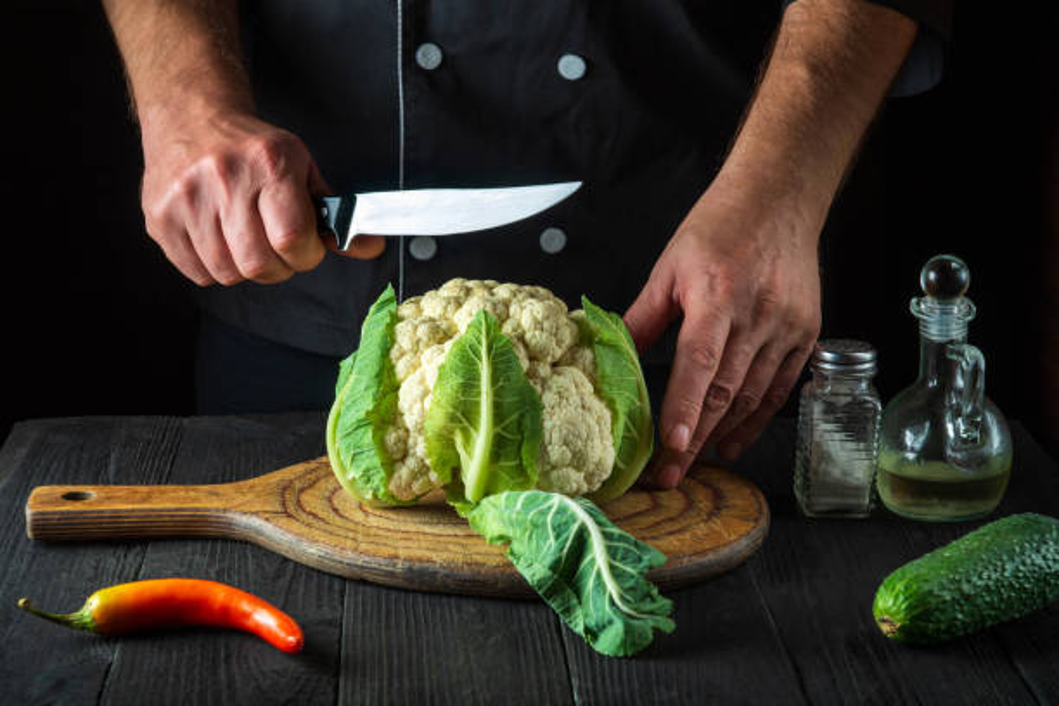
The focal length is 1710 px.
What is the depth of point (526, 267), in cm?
126.0
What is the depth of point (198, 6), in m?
1.197
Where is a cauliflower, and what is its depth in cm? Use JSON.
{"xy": [488, 397], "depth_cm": 95.9}
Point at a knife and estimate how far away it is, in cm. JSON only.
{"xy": [431, 210], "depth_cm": 105.1}
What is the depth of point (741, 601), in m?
0.931
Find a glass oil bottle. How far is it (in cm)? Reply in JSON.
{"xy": [943, 414], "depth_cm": 101.1}
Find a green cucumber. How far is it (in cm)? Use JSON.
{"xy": [973, 582], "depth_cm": 88.8}
